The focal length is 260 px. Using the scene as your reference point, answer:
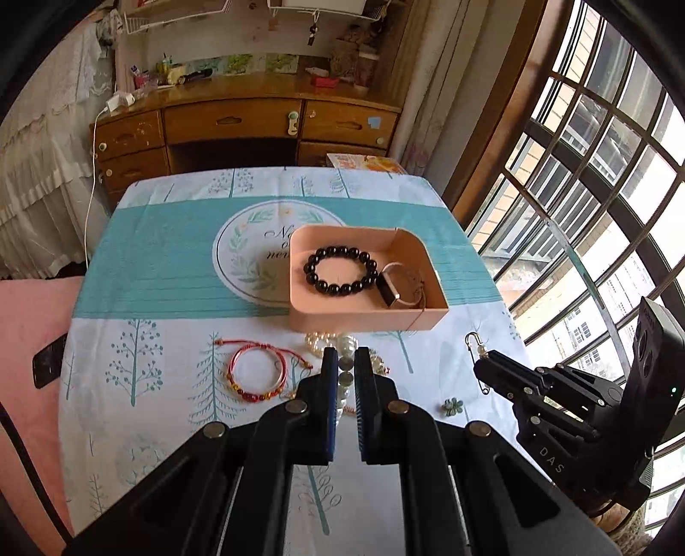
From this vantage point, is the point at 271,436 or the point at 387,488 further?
the point at 387,488

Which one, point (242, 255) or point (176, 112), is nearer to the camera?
point (242, 255)

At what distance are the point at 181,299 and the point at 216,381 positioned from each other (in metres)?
0.12

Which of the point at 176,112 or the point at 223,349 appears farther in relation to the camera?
the point at 176,112

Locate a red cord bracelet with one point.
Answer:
(259, 372)

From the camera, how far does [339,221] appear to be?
409 millimetres

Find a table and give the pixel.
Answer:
(141, 274)

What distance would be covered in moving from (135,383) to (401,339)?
31.5 centimetres

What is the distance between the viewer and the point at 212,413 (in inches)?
8.54

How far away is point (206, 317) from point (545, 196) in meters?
1.40

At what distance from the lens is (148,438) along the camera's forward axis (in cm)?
18.1

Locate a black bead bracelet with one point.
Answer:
[341, 272]

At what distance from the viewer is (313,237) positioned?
33.9cm

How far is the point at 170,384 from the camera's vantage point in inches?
8.72

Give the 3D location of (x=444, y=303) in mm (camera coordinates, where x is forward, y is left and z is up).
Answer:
(292, -121, -16)

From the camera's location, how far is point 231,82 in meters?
0.73

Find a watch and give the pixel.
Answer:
(396, 289)

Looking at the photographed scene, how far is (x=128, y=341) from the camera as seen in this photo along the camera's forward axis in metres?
0.23

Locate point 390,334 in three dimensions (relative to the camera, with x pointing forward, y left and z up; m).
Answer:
(0.308, -0.059, -0.053)

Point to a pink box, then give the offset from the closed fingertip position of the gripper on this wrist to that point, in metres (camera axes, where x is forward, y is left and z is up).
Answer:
(364, 319), offset (0.146, -0.025, 0.004)

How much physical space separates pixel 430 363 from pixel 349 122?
2.720 feet

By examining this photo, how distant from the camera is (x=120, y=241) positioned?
306mm

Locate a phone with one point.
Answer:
[49,362]
